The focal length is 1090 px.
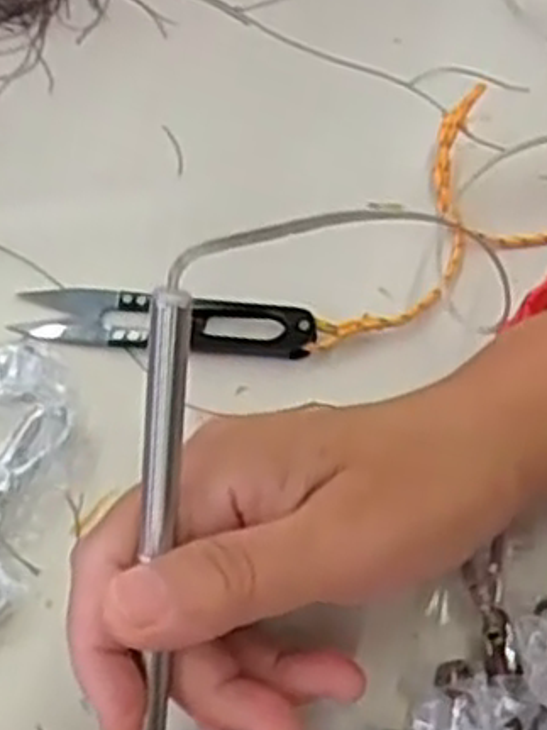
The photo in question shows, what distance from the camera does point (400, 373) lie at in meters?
0.372

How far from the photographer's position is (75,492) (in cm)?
34.4

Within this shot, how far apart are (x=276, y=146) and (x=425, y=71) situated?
7.2 centimetres

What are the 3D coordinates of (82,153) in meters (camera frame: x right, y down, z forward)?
(-0.072, -0.080, 0.421)

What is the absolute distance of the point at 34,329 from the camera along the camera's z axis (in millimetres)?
379

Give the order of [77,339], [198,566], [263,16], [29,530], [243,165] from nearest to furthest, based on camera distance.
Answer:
[198,566]
[29,530]
[77,339]
[243,165]
[263,16]

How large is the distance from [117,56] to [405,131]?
0.119 meters

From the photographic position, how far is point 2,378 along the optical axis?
35.4 centimetres

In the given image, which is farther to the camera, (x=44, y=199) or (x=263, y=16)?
(x=263, y=16)

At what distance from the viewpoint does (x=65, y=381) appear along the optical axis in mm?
361

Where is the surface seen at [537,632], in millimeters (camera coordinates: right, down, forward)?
(72, 73, 293)

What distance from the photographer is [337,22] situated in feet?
1.491

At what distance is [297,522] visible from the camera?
10.07 inches

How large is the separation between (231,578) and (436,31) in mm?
287

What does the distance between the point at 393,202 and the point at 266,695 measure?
0.198 metres

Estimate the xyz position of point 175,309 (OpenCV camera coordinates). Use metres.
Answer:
(-0.021, -0.012, 0.239)

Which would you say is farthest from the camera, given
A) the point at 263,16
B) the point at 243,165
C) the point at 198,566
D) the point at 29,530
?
the point at 263,16

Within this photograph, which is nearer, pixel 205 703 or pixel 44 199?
pixel 205 703

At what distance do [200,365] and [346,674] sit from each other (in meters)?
0.127

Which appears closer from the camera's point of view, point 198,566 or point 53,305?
point 198,566

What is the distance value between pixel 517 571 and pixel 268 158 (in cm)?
18.5

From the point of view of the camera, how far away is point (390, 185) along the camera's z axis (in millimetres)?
412

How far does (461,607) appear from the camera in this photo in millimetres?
328
